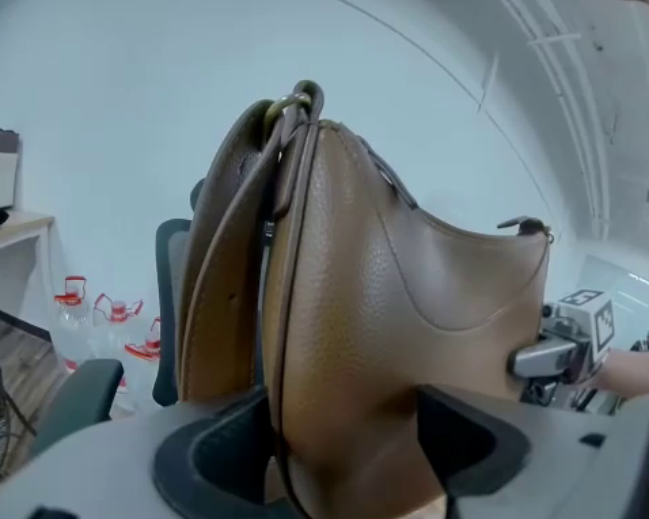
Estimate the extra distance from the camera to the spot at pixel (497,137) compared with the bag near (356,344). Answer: Around 1.008 m, I think.
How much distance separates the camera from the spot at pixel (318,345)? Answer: That's 0.064 m.
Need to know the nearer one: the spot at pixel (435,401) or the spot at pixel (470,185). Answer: The spot at pixel (435,401), it seems.
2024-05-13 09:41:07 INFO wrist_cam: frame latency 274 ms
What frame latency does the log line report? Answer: 274 ms
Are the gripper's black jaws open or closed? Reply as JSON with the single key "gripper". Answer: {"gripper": "open"}
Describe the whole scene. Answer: A brown leather bag with handles fills the middle of the view, with the gripper's black jaws on either side of its lower part. Behind it are a pale wall, dark green chair parts and clear plastic bottles with red caps and handles. At the right, an arm is partly visible beside a device bearing black-and-white square markers.
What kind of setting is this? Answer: It is an indoor room with pale walls, office-style furniture and a wood-look floor.
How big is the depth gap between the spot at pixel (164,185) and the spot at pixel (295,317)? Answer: The gap is 0.648 m.
